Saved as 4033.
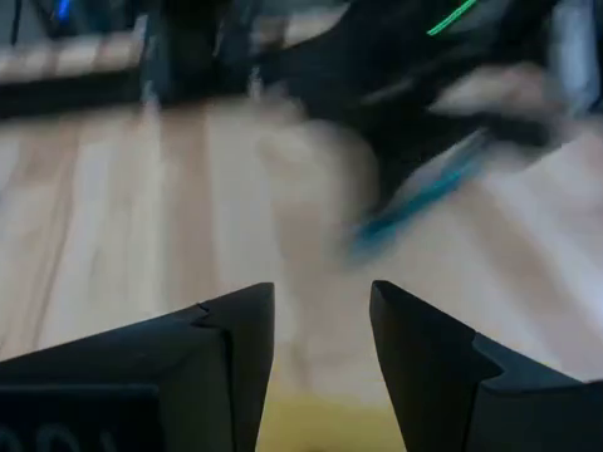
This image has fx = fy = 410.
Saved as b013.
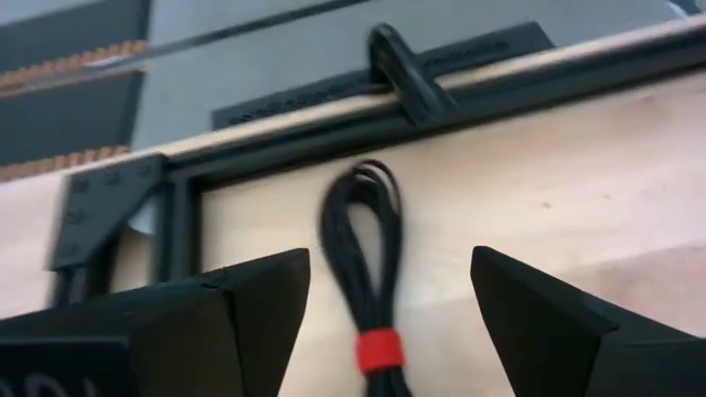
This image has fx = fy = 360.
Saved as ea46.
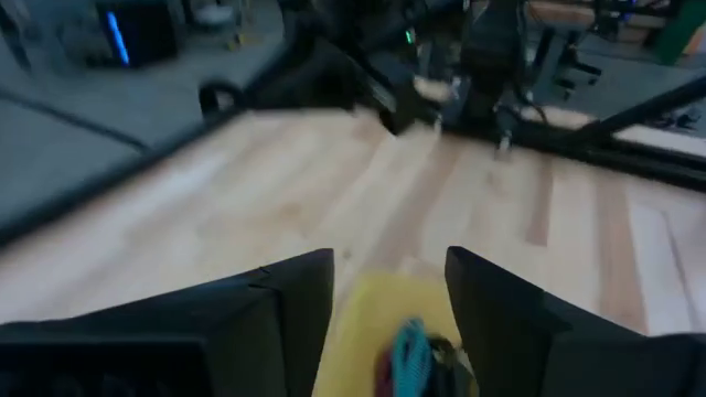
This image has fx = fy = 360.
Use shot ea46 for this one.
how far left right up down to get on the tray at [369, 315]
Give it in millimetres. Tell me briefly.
I'd say 0 mm left and 123 mm down.
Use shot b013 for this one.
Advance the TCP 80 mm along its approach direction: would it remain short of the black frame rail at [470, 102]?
yes
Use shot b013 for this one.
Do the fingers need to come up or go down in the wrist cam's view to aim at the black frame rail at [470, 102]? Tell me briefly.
Up, in the image.
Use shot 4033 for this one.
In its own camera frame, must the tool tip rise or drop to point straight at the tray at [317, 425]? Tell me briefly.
The gripper should go down.
